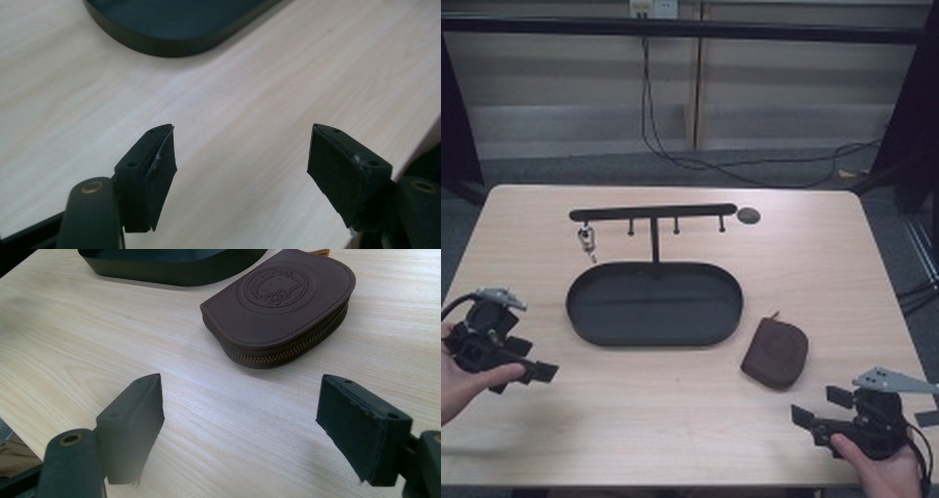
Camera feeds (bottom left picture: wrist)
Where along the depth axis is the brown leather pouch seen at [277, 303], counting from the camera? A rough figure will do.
It's roughly 16 cm from the lens.
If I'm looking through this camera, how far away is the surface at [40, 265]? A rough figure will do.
I'd say 42 cm.
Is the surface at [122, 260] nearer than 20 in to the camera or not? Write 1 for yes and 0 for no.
1
